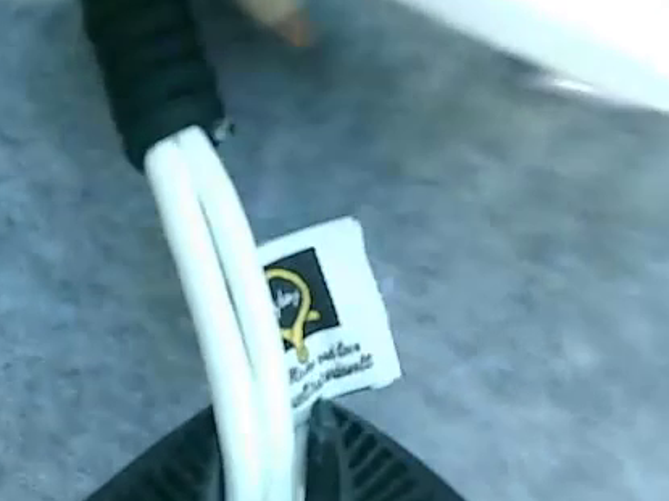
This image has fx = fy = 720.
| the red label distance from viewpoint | No red label in this image. |
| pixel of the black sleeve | (145,45) |
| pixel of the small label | (318,314) |
